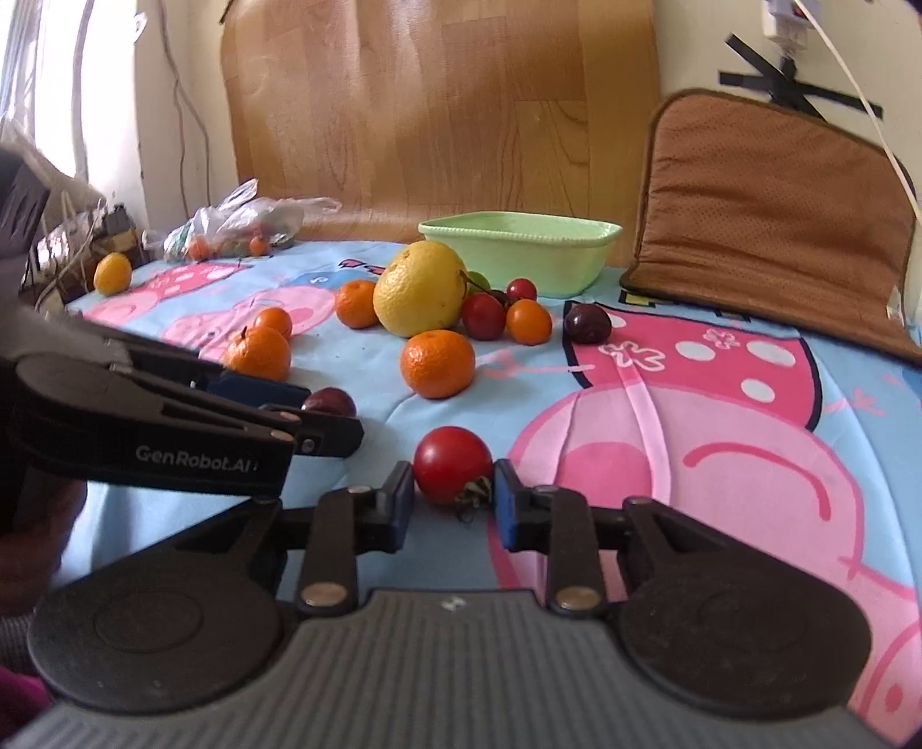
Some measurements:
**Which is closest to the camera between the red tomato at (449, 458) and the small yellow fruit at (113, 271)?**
The red tomato is the nearer one.

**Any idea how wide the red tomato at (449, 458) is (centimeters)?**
I'd estimate 2.6 centimeters.

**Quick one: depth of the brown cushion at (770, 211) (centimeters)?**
I'd say 36.7 centimeters.

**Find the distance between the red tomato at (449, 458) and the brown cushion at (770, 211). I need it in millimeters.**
About 484 millimeters, straight-line.

